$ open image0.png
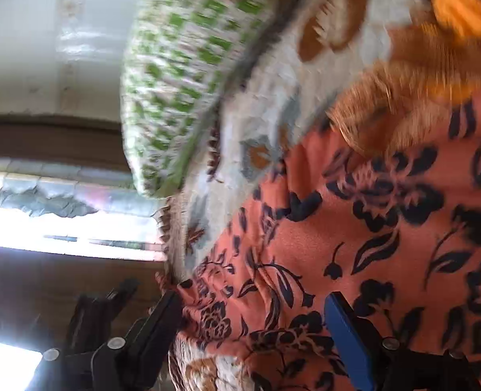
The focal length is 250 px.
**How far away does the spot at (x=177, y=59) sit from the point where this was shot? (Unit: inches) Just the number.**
13.2

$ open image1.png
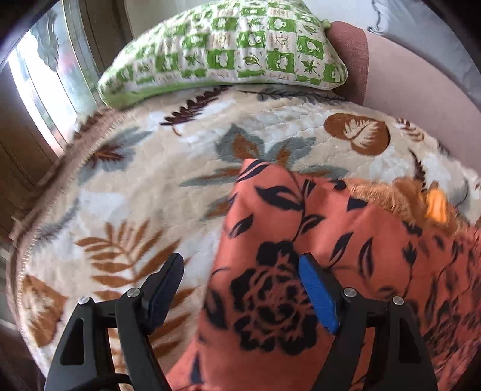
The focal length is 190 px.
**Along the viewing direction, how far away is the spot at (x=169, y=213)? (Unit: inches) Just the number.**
7.0

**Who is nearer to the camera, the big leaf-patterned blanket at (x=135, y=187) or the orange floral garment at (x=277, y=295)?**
orange floral garment

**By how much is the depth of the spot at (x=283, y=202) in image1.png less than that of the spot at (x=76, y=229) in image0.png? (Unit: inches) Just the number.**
26.0

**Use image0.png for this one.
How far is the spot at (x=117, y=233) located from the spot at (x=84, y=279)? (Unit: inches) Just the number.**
9.1

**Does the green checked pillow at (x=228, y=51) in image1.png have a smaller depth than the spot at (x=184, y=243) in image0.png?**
yes

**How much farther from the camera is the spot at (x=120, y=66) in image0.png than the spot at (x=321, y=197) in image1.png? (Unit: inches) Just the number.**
25.4

